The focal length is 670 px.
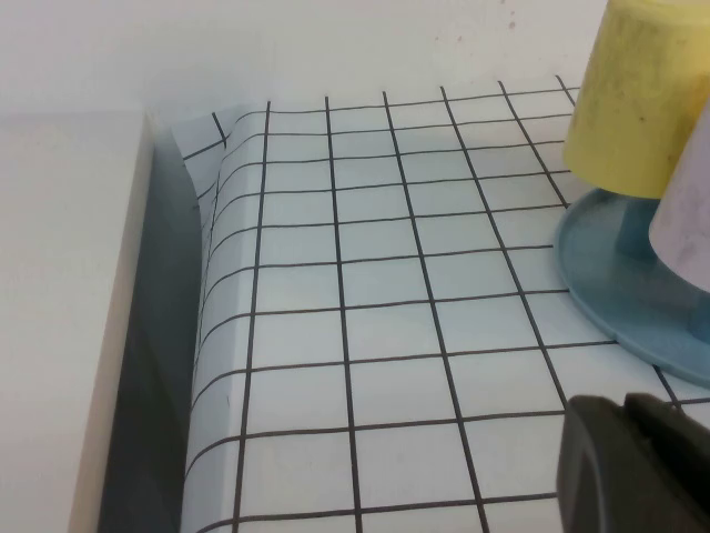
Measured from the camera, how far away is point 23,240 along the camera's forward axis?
1.471 ft

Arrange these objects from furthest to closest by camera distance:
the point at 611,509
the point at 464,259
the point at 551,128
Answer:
the point at 551,128 > the point at 464,259 > the point at 611,509

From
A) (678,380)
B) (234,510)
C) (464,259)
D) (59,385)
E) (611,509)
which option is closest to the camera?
(611,509)

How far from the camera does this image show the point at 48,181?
50.5cm

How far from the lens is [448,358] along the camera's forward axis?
33.8cm

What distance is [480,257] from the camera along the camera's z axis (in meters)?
0.40

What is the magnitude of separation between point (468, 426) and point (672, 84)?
0.581ft

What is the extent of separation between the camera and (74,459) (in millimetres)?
312

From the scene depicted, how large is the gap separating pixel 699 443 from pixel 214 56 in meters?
0.53

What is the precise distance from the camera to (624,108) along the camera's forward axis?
31.5cm

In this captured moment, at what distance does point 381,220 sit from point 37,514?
9.93 inches

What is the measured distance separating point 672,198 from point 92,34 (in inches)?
17.89

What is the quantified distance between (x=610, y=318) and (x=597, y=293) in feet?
0.07

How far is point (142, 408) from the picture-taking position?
2.442 ft

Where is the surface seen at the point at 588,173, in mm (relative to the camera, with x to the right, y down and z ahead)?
(120, -52, 341)

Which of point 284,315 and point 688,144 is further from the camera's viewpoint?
point 284,315

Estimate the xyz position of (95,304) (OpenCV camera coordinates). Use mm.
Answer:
(-150, 17, 397)

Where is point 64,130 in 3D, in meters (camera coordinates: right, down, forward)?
(-0.239, -0.122, 0.565)

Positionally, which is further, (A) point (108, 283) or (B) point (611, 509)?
(A) point (108, 283)

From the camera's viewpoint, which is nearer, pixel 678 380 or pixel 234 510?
pixel 234 510

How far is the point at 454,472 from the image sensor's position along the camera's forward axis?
0.29 m

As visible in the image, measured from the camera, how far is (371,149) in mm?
507

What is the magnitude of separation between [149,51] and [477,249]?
32.8 centimetres
